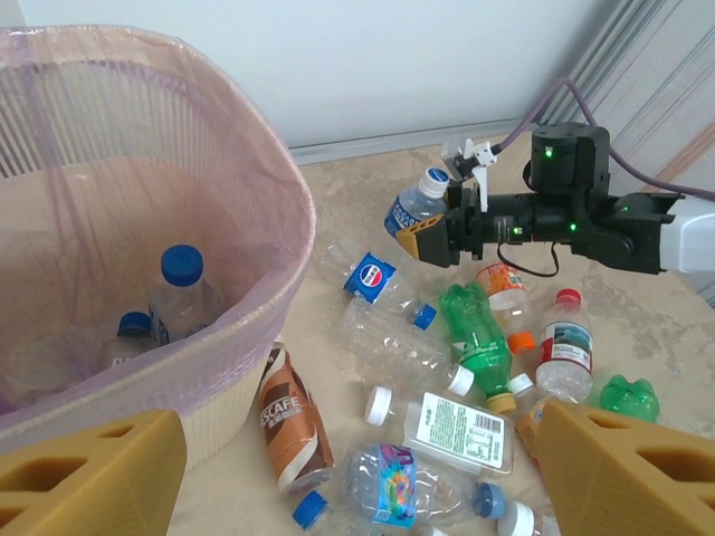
The blue-capped bottle seen at 416,203 is it farther from camera than the bin seen at 285,213? True or false?
True.
Point 709,175 is it farther from camera than point 509,124? True or false?
False.
Point 334,104 is it farther from camera than point 444,490? True or false?
True.
Point 661,83 is it farther from camera than point 530,274? True or false?
True.
Camera distance of point 95,499? In centimeters, please.
6cm.
